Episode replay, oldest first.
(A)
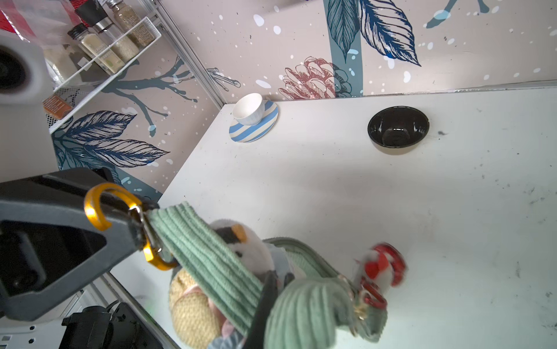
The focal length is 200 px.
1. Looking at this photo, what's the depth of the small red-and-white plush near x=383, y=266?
Somewhere near 0.222 meters.
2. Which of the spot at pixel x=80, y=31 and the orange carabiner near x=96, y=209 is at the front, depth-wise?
The orange carabiner near x=96, y=209, I think.
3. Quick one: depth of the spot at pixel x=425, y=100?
0.491 meters, roughly.
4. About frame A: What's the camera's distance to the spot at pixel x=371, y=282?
I'd say 0.216 meters.
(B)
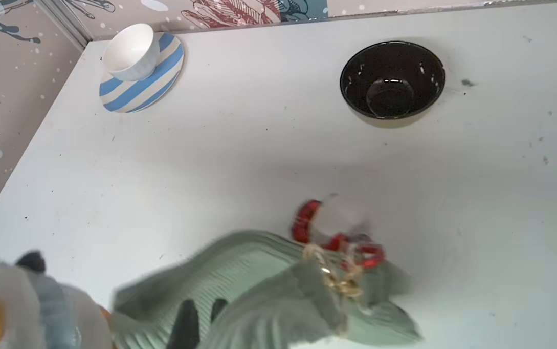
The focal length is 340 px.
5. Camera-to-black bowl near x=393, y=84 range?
Its depth is about 0.482 meters.
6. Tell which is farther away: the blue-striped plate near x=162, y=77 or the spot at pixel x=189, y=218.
It would be the blue-striped plate near x=162, y=77.
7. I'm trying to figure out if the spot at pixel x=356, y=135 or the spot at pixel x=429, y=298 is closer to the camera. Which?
The spot at pixel x=429, y=298 sits closer.
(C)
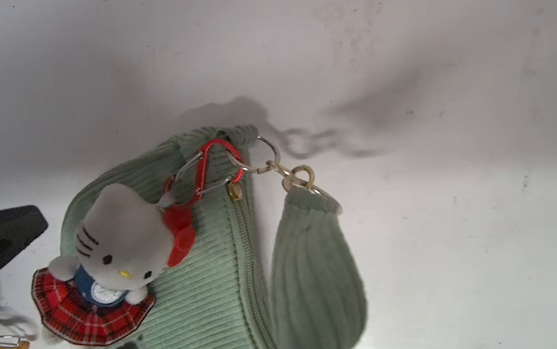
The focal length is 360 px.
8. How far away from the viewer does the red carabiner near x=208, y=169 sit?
Approximately 0.211 meters.
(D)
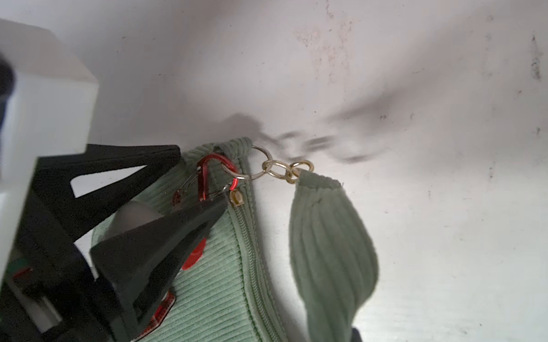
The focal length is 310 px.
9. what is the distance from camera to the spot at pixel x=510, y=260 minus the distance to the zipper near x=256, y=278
Depth difference is -0.068 meters.
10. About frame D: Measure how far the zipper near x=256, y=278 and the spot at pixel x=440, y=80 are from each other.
Looks like 0.165 meters.
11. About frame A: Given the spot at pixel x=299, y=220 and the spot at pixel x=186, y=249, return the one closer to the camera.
The spot at pixel x=186, y=249 is nearer the lens.
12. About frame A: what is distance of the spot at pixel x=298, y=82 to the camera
I'd estimate 0.691 meters.
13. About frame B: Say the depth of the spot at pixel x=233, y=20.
Looks like 0.676 meters.
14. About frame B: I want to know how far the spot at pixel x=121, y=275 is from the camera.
Looks like 0.484 meters.
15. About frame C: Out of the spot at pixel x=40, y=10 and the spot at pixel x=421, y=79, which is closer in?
Should be the spot at pixel x=421, y=79.
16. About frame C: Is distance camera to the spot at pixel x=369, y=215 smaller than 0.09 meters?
No.
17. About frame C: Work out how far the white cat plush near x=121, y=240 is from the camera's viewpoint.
Somewhere near 0.199 meters.
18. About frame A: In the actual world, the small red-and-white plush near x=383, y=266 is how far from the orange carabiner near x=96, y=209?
Somewhere around 0.255 meters.
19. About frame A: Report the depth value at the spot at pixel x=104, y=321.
Close to 0.388 meters.
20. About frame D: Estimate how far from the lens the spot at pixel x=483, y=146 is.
Close to 0.151 meters.
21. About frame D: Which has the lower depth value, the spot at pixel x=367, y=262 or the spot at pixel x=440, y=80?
It's the spot at pixel x=367, y=262.
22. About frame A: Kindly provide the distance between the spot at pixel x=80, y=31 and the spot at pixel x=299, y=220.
Approximately 0.675 meters.
